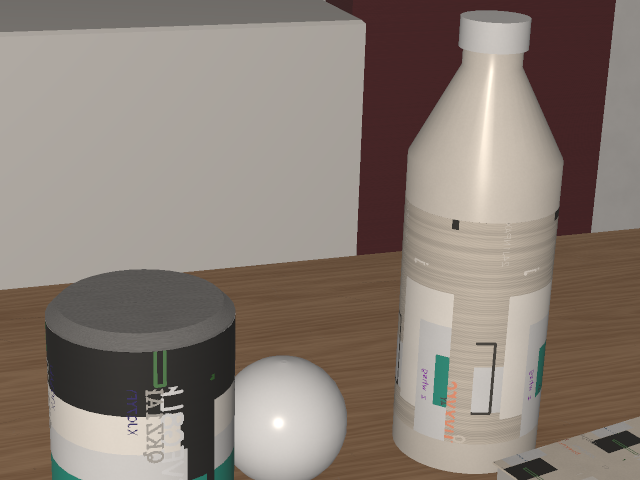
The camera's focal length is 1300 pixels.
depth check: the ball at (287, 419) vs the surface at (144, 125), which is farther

the surface at (144, 125)

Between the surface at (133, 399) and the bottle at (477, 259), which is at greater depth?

The bottle at (477, 259).

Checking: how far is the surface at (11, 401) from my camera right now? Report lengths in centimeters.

The camera is 64.2 cm from the surface at (11, 401).

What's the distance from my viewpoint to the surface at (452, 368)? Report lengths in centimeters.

Approximately 57.3 cm.

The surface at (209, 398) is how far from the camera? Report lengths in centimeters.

44.4 cm from the camera.

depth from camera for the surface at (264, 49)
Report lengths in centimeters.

I'd estimate 140.9 cm.

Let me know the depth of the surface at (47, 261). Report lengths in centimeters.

The depth is 140.7 cm.

